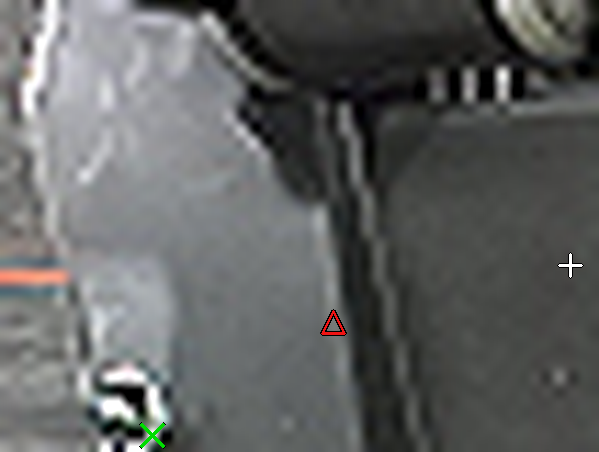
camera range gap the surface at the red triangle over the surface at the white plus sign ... 7.5 cm
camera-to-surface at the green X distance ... 67.6 cm
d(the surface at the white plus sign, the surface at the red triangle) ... 14.1 cm
